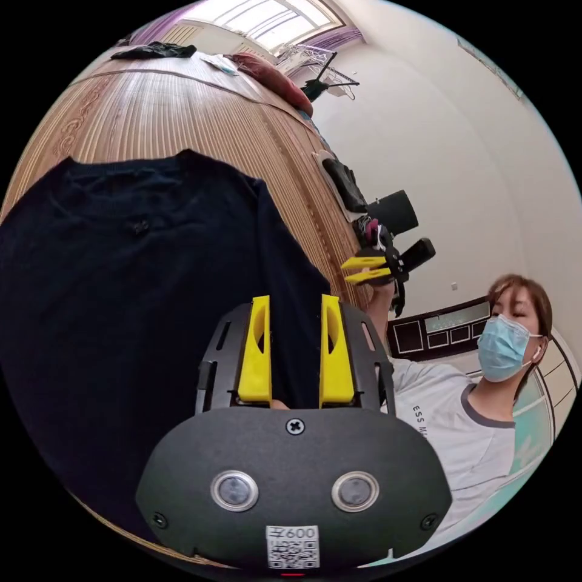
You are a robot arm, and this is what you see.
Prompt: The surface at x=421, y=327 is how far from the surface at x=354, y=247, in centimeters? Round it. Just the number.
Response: 327

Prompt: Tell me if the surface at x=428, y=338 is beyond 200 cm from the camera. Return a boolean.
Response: True

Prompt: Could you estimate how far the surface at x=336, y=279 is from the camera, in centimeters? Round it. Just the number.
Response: 54

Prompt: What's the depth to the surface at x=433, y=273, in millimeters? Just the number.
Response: 2456

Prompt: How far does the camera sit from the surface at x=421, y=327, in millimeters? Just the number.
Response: 2825

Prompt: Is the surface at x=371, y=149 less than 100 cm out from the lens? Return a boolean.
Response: False

